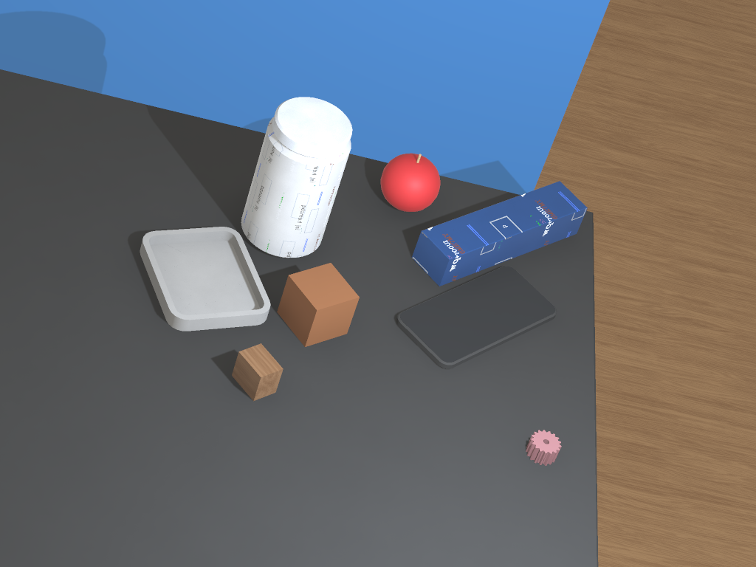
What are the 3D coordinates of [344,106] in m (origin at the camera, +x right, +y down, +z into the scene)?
(-0.041, -0.214, 2.623)

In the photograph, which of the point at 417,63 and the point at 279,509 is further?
the point at 417,63

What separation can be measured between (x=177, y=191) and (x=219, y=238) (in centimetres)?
7.7

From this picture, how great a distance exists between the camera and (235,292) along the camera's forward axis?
6.688 feet

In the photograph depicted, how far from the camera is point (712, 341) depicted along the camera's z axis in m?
3.60

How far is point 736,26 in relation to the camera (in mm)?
4306

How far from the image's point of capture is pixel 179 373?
6.392ft

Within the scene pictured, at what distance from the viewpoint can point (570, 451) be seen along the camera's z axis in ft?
6.57

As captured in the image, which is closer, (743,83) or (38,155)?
(38,155)

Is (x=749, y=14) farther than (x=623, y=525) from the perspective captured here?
Yes

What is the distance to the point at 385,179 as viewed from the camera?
2167 mm

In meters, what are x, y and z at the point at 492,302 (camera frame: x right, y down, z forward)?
(0.112, 0.018, 2.113)

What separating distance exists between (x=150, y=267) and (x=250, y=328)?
110 millimetres

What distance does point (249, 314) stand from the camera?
200.4cm

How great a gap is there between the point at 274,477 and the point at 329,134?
33.6 cm

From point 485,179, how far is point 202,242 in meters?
0.68

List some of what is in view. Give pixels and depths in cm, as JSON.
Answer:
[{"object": "tray", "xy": [204, 278], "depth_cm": 204.2}, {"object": "jar", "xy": [297, 177], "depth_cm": 201.9}]

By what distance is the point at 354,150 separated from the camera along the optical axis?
8.749 ft
